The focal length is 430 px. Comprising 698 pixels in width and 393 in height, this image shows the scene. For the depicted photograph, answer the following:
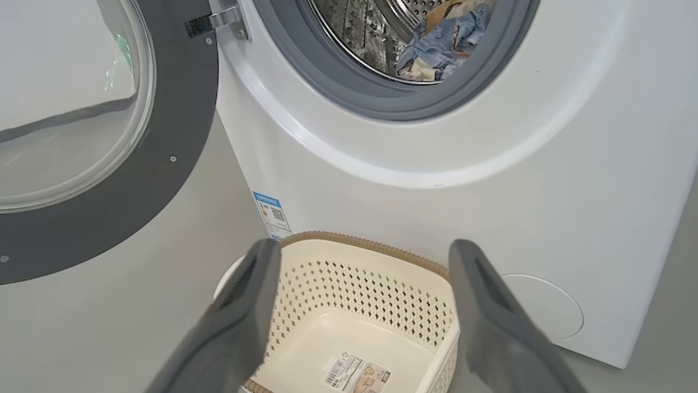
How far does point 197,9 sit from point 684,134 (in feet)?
1.486

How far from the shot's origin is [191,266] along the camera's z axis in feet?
2.531

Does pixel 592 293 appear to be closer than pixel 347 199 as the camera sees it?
Yes

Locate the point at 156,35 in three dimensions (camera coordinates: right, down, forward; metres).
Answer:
(-0.194, -0.163, 0.421)

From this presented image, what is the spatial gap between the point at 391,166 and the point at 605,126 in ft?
0.752

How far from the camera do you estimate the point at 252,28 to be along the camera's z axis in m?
0.485

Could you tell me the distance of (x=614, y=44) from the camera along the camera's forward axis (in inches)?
11.23

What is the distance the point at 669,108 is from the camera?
284mm

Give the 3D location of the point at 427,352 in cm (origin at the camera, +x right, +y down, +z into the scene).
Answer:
(9.9, 19.6, 54.0)

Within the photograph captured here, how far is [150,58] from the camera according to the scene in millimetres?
429

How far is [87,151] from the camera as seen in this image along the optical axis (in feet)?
1.404

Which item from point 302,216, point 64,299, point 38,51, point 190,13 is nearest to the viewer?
point 38,51

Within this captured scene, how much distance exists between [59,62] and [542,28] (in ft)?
1.381

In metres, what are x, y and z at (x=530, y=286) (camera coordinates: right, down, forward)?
(0.195, 0.097, 0.460)

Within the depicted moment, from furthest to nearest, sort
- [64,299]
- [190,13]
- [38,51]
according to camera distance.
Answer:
[64,299]
[190,13]
[38,51]

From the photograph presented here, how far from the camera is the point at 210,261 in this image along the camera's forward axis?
773mm

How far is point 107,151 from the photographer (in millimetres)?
439

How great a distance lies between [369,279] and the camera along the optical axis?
564 millimetres

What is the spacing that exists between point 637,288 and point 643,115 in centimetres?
17.5

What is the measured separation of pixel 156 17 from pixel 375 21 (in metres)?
0.358

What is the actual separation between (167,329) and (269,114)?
1.236 feet

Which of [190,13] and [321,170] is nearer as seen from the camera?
[190,13]
